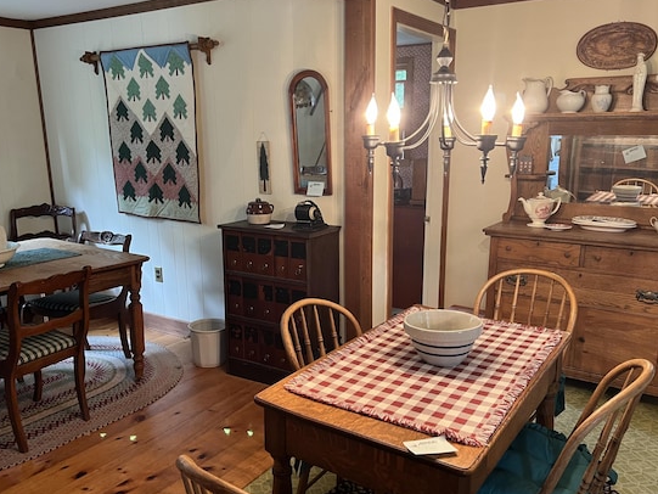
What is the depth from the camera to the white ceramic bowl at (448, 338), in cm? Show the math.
Opposite edges: (403, 326), (483, 326)
Physical span across the line of sight ~ 24.8 cm
Span in the image = 483 - 403 = 80 px
Focal length ~ 570 px
Distance = focal length * physical span / span in the image = 570 * 24.8 / 80 = 176.7 cm
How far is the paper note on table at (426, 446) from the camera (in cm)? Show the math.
Opposite edges: (405, 449), (452, 444)
Physical span across the line of sight ~ 11.2 cm
Span in the image = sqrt((452 - 405)**2 + (449 - 444)**2) = 47 px
Distance = focal length * physical span / span in the image = 570 * 11.2 / 47 = 135.8 cm
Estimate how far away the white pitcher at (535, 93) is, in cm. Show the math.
Opposite edges: (536, 78), (536, 114)
Physical span across the line of sight ~ 22.0 cm
Span in the image = 114 - 78 = 36 px
Distance = focal length * physical span / span in the image = 570 * 22.0 / 36 = 348.3 cm
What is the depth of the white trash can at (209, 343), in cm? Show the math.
Opposite edges: (206, 318), (206, 368)
Physical span across the line of sight ~ 32.1 cm
Span in the image = 368 - 318 = 50 px
Distance = focal length * physical span / span in the image = 570 * 32.1 / 50 = 365.9 cm
